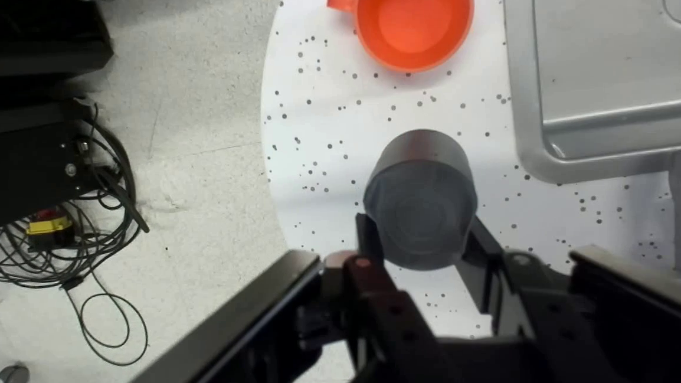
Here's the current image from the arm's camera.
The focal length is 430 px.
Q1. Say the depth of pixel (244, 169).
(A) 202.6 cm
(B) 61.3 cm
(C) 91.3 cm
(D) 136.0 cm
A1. C

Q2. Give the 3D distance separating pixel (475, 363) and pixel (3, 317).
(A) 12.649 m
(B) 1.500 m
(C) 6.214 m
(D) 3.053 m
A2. B

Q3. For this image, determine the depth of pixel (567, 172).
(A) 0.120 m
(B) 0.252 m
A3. B

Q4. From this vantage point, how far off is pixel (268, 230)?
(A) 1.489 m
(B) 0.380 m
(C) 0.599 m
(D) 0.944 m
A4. D

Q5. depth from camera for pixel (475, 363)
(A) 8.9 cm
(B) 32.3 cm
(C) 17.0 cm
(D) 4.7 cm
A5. A

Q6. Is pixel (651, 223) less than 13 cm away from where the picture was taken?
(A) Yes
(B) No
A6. B

